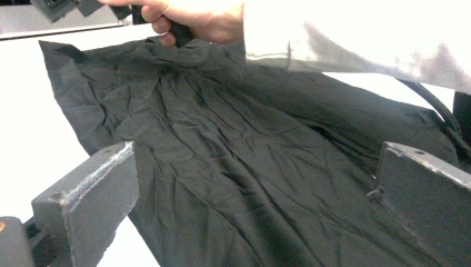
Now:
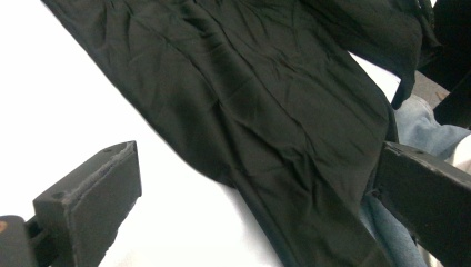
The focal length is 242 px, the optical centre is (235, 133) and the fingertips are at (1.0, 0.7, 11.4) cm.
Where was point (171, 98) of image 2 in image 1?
out of view
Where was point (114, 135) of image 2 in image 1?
out of view
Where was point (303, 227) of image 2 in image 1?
out of view
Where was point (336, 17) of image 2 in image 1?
[366, 149]
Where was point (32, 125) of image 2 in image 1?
out of view
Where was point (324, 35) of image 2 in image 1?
[359, 173]
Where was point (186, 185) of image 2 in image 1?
out of view
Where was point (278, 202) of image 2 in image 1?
out of view
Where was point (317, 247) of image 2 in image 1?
out of view
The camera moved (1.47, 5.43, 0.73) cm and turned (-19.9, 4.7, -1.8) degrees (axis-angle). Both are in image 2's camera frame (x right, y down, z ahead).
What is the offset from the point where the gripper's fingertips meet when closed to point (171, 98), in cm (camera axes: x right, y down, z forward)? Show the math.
Same point in image 1: out of view, so can't triangulate
Estimated depth ≈ 15.0 cm
Right of the camera = (x − centre x) × depth ÷ focal length = (171 − 235) × 15.0 ÷ 242 = -4.0 cm
Down from the camera = (y − centre y) × depth ÷ focal length = (98 − 133) × 15.0 ÷ 242 = -2.2 cm
Offset = (right, down, depth) − fingertips = (-4.0, -2.2, 15.0) − (1.0, 0.7, 11.4) = (-5.0, -2.9, 3.6) cm
Between the fingers? no
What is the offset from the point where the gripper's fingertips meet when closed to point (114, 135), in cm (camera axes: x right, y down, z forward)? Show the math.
Same point in image 1: out of view, so can't triangulate
Estimated depth ≈ 12.9 cm
Right of the camera = (x − centre x) × depth ÷ focal length = (114 − 235) × 12.9 ÷ 242 = -6.5 cm
Down from the camera = (y − centre y) × depth ÷ focal length = (135 − 133) × 12.9 ÷ 242 = 0.1 cm
Offset = (right, down, depth) − fingertips = (-6.5, 0.1, 12.9) − (1.0, 0.7, 11.4) = (-7.5, -0.6, 1.5) cm
Between the fingers? no
